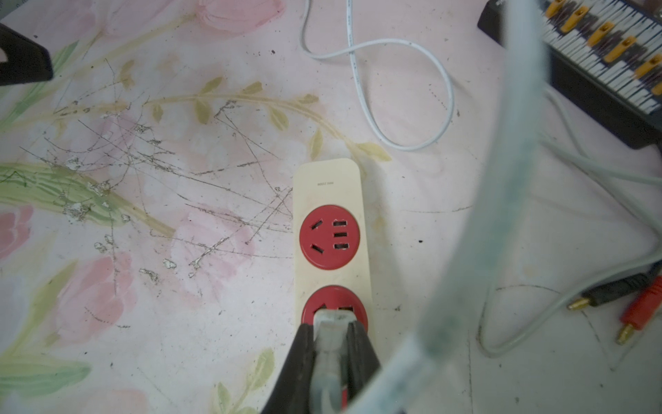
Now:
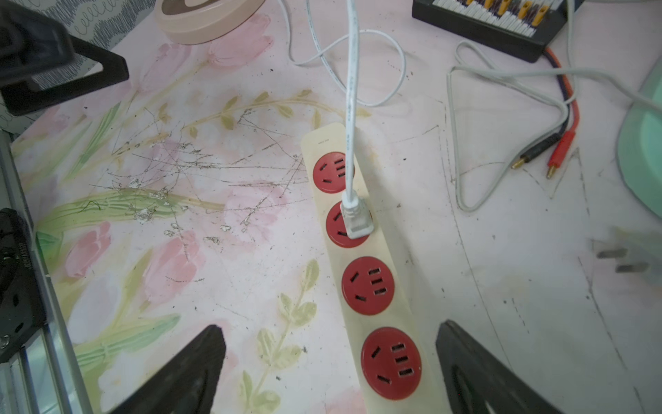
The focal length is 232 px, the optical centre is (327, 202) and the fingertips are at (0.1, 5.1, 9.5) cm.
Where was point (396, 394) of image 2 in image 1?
out of view
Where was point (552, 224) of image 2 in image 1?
[605, 411]
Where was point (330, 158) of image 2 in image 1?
[329, 215]
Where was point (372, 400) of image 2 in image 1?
out of view
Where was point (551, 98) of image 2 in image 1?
[649, 215]
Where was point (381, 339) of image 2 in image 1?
out of view
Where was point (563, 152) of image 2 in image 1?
[649, 309]
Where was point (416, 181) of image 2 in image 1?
[429, 279]
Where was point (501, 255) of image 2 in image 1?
out of view
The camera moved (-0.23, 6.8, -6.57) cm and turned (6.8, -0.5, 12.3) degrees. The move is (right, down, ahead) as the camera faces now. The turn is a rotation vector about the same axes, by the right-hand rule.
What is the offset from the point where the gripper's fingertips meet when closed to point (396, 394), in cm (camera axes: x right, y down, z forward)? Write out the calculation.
Same point in image 1: out of view, so can't triangulate
Depth by eye ≈ 14.2 cm
Right of the camera ≈ 4.2 cm
Down from the camera ≈ 11.0 cm
Offset = (right, down, depth) − fingertips = (4.2, 11.0, 14.2) − (0.1, 5.1, 9.5) = (4.1, 5.9, 4.7) cm
Would closing now pinch that exact spot? no
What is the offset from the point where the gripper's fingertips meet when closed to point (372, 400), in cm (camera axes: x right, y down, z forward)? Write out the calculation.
Same point in image 1: out of view, so can't triangulate
Depth by eye ≈ 14.4 cm
Right of the camera ≈ 2.8 cm
Down from the camera ≈ 11.5 cm
Offset = (right, down, depth) − fingertips = (2.8, 11.5, 14.4) − (0.1, 5.1, 9.5) = (2.7, 6.4, 4.9) cm
Would closing now pinch that exact spot? no
